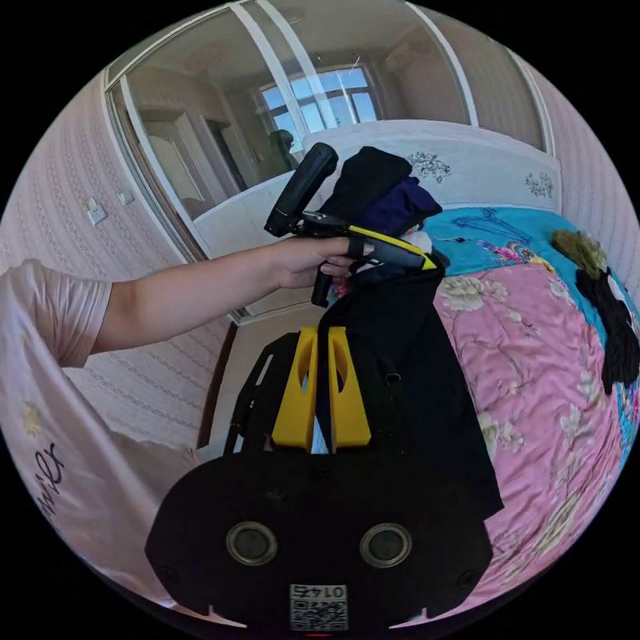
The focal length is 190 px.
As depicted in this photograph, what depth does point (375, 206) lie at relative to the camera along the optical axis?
1.237 feet

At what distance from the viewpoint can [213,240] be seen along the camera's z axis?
887mm

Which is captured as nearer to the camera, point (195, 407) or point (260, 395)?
point (260, 395)

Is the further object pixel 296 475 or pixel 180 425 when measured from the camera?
pixel 180 425

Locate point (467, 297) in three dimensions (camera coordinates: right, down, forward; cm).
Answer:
(38.6, -7.5, 40.2)

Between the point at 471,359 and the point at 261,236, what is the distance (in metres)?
1.022

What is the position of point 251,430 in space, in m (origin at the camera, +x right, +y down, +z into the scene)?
(-0.026, 0.039, 0.060)

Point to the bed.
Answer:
(547, 373)

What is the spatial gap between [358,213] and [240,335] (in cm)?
120.9

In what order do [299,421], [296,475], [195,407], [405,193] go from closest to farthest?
[296,475], [299,421], [405,193], [195,407]

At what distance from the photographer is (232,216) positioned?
0.809 m

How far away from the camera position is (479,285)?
41.6 cm

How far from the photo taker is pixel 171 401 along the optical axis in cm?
69.7

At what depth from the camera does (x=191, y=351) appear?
92.5cm

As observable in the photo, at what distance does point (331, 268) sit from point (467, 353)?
32.9 centimetres

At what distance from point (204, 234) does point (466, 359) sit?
4.074 ft

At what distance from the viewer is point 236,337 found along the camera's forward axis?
1325mm

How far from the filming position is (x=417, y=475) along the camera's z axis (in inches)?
1.59

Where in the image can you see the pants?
[413, 373]
